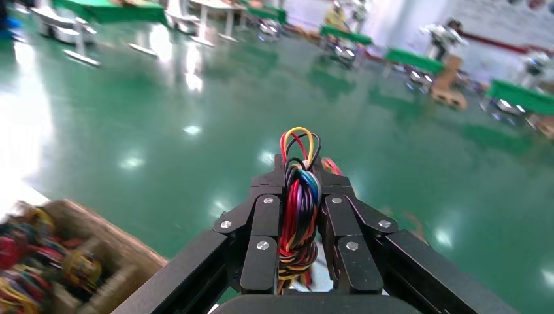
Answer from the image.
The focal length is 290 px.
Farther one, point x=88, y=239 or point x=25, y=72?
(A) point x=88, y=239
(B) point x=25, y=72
B

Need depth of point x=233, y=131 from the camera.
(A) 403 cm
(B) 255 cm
B

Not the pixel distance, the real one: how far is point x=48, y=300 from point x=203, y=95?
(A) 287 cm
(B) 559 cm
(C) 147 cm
A

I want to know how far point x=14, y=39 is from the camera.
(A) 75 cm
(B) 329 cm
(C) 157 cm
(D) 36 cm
B

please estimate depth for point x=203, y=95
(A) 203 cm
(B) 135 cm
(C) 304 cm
C

